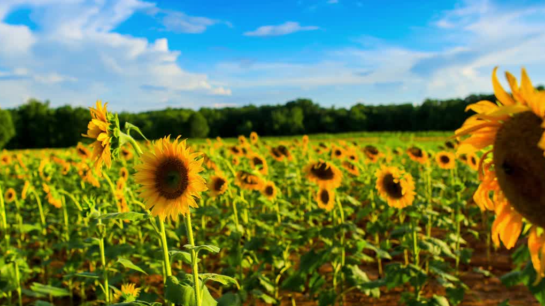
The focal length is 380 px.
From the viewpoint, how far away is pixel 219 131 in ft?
207

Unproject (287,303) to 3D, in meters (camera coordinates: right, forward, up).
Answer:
(0.18, 4.63, -1.85)

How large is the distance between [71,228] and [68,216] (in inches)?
66.4

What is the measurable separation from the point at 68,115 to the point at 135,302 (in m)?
73.1

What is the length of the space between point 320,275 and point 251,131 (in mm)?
50749

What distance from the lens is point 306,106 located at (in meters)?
65.0

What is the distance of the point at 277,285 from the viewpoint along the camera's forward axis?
13.3ft

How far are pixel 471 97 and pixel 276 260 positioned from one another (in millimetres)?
41303

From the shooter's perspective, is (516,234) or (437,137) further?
(437,137)

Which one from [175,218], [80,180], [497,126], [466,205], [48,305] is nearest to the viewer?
[497,126]

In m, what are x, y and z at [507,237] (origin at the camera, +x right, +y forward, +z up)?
(0.77, 1.28, -0.28)

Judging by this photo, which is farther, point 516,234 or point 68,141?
point 68,141

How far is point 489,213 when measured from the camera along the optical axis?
622 cm

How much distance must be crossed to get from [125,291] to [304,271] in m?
1.55

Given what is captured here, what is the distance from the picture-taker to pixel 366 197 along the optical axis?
5.40 meters

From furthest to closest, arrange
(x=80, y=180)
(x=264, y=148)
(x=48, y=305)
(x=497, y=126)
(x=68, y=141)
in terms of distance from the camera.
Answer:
(x=68, y=141)
(x=264, y=148)
(x=80, y=180)
(x=48, y=305)
(x=497, y=126)

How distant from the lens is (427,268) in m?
4.95

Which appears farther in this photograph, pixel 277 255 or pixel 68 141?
pixel 68 141

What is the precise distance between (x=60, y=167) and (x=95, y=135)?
7.39m

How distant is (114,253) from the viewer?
110 inches

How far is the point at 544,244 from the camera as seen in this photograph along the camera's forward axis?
1.13m

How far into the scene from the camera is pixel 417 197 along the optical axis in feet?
16.1

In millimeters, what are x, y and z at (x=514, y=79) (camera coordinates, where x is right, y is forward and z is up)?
(660, 1082, 200)
